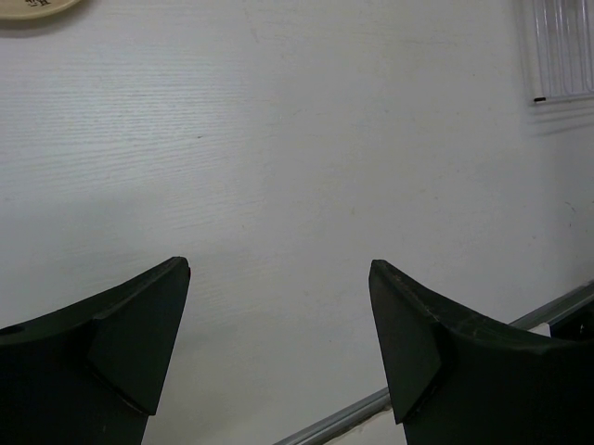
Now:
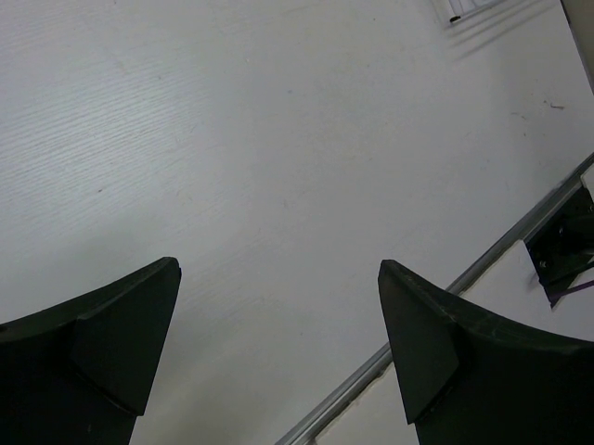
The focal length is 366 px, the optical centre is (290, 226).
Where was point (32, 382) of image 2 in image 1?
on the gripper
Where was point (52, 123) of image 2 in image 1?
[177, 59]
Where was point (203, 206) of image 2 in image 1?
[281, 186]
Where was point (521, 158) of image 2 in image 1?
[561, 246]
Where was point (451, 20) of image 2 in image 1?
[535, 100]
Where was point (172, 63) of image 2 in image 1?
[296, 46]
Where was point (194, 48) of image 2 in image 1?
[319, 40]
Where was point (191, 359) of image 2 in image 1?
[223, 330]
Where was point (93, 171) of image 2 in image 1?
[197, 116]
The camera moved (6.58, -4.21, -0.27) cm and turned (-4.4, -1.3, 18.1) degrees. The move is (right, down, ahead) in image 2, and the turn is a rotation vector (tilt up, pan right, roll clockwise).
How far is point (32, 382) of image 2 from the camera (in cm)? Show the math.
In image 1: it moves with the camera, so can't triangulate
Depth ≈ 6.8 cm
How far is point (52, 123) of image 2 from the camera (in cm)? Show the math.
In image 1: (177, 59)
Lens distortion: small
Without the rotation = (177, 59) rotated by (4.4, 1.3, -18.1) degrees = (130, 70)
Parallax in x = 130 - 52 = 78 px
Pixels from centre = 130 - 290 = -160 px
Depth = (focal length × move right - pixels from centre × move ahead) / parallax = (366 × 6.58 - (-160) × (-0.27)) / 78 = (2408.28 - 43.2) / 78 = 2365.08 / 78 = 30.3 cm
